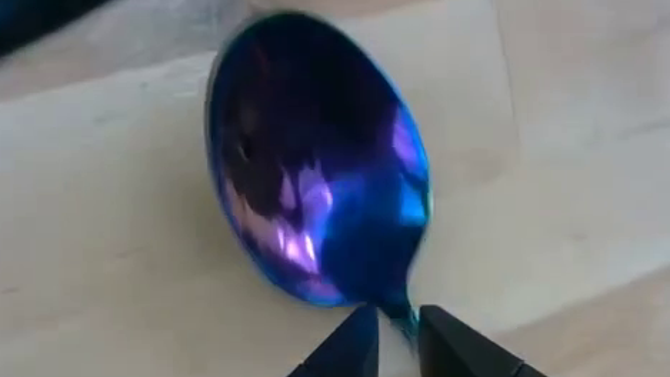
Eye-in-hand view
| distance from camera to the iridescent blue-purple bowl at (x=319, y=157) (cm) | 9 |
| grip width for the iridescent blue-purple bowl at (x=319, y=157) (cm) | 5 |
